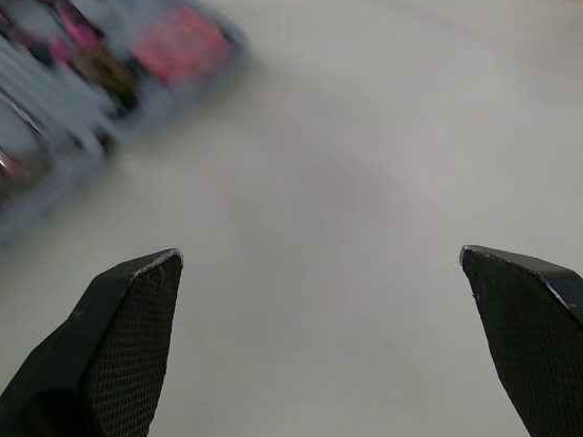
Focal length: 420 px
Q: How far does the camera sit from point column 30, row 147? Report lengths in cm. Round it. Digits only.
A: 24
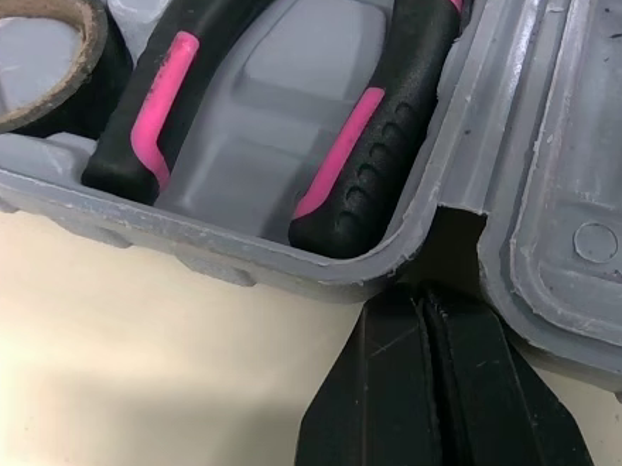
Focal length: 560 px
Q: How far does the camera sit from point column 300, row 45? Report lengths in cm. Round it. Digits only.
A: 11
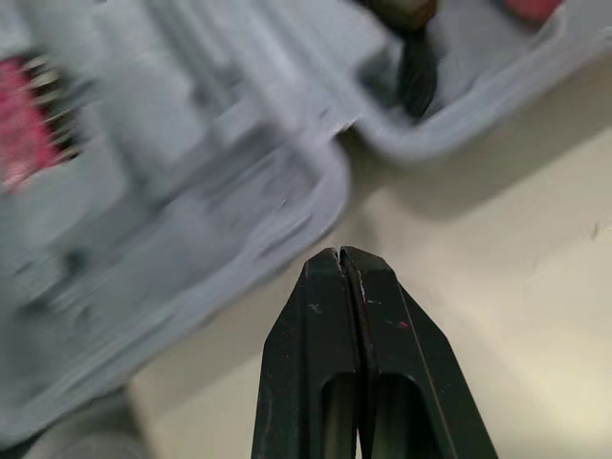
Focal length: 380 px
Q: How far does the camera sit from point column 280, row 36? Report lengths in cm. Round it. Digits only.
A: 10
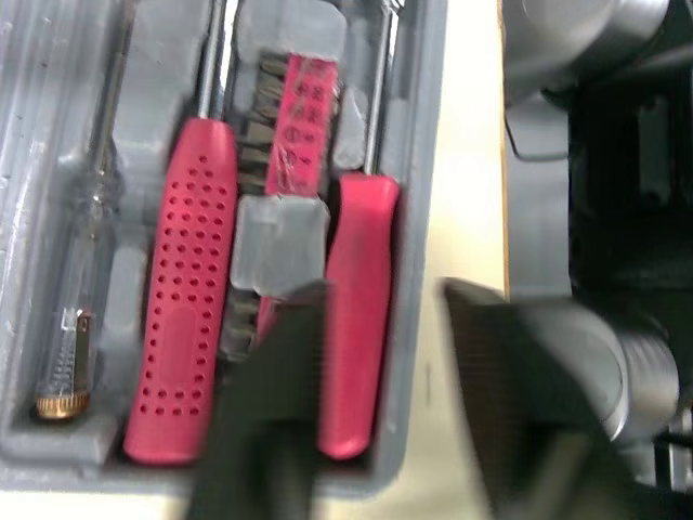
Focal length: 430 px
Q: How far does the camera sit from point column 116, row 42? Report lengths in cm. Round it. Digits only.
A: 13
